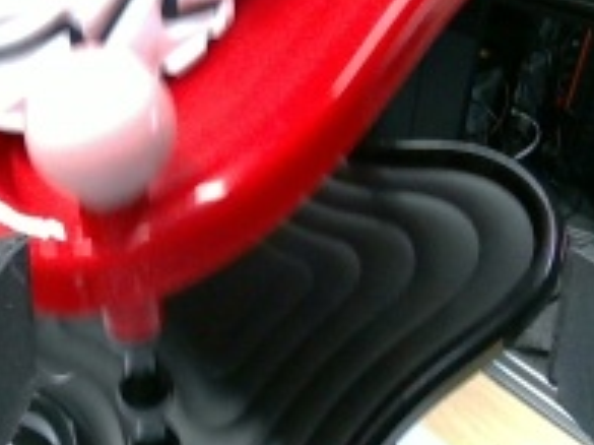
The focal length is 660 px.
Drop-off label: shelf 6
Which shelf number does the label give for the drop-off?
The label gives shelf 6.
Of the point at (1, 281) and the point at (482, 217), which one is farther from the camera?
It would be the point at (482, 217).
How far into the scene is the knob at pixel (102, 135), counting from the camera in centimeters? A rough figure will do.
13 centimeters or so.
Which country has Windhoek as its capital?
Namibia
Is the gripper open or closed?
It looks open.
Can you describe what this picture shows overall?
A shiny, curved red object and a blurry, pale round ball fill the upper left of the view. Behind them is a black surface with wavy, stepped ridges and a raised rim. The background is dark with some cables, and a bit of light wood shows at the bottom right.
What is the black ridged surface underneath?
The glossy red curved object.
